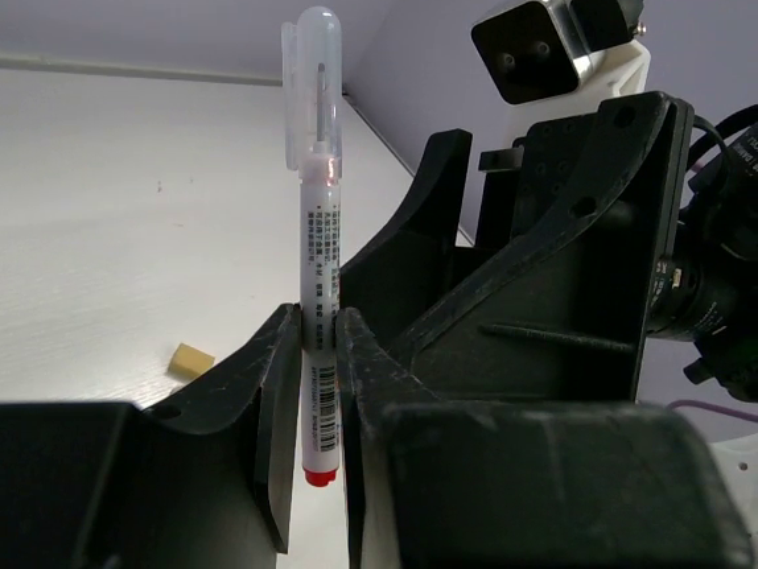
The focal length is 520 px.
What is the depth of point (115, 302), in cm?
43.7
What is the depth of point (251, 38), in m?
0.797
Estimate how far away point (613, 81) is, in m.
0.197
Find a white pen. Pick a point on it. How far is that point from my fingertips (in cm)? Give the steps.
Where the fingertips would meet: pixel (318, 316), depth ≈ 14.9 cm
White pen: pixel (310, 41), depth ≈ 12.8 cm
Ahead = object depth - fingertip depth = 12.8 - 14.9 = -2.1 cm
Right of the fingertips ≈ -0.1 cm
Down from the fingertips ≈ -7.0 cm
Straight-line distance = sqrt(ahead^2 + right^2 + down^2) = sqrt((-2.1)^2 + (-0.1)^2 + (-7.0)^2) = 7.3 cm
